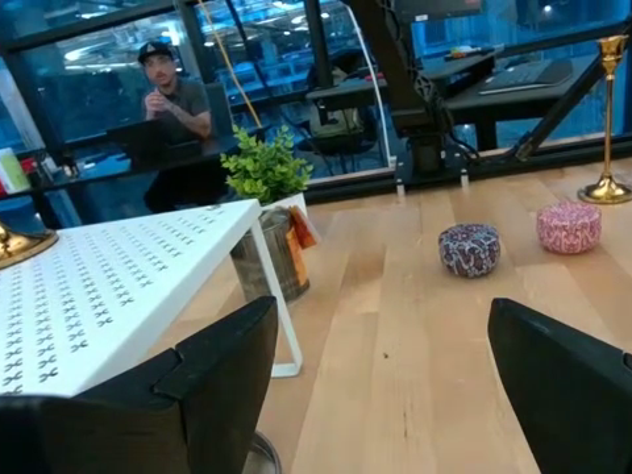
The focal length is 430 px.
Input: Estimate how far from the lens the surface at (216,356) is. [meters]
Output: 0.073 m
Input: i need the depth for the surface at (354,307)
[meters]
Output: 0.447 m
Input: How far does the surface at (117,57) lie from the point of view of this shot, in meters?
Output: 3.576 m
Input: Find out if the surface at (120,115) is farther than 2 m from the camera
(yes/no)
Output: yes
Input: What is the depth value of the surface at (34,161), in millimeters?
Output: 2457 mm
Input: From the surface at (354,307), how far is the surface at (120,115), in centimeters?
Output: 384.5 cm
